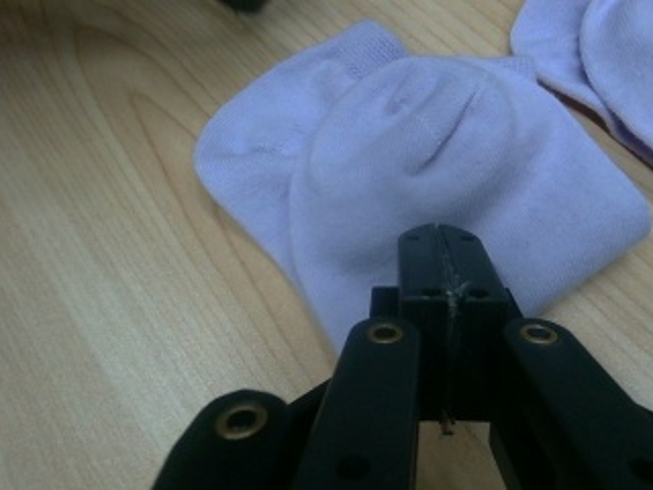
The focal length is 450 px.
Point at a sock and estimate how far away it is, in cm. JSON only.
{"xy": [449, 145], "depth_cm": 11.0}
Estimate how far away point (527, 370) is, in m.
0.063
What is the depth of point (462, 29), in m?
0.152
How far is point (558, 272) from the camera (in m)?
0.109
